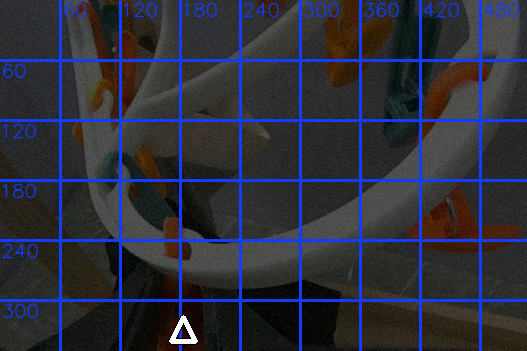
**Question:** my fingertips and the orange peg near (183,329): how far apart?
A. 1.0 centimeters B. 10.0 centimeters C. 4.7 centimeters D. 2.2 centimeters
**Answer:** D.

